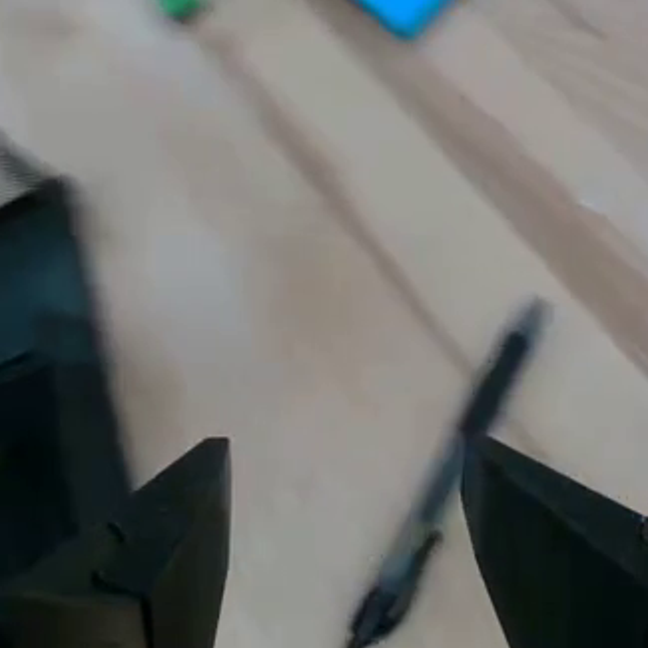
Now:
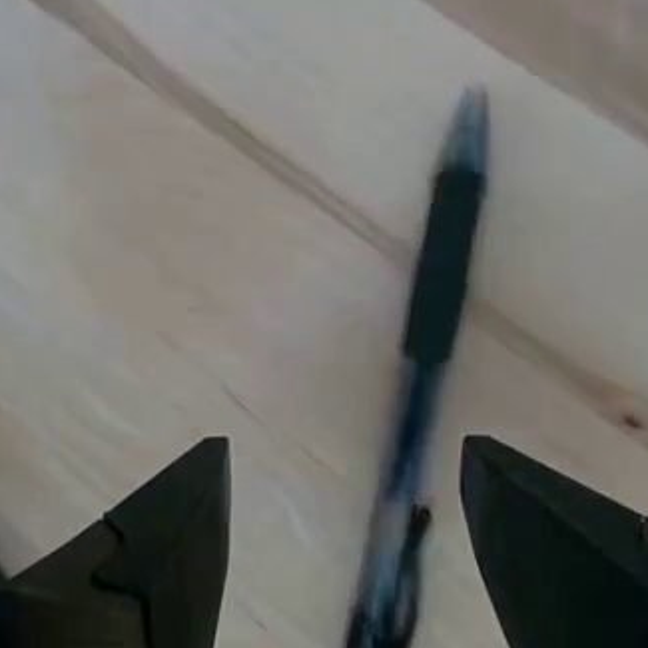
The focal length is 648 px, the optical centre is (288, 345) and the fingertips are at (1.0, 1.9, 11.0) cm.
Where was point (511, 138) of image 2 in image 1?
[558, 333]
